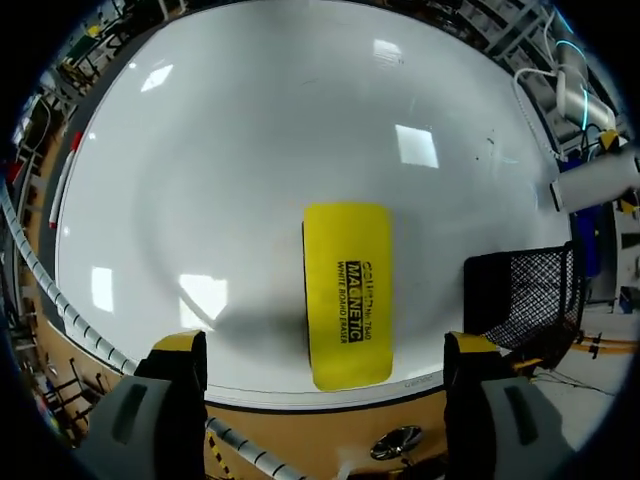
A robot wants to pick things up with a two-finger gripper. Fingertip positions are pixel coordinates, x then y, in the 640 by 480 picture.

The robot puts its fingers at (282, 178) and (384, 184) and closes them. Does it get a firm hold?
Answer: No

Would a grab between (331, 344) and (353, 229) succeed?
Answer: No

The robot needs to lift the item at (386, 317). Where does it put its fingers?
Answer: [[288, 301], [393, 292]]

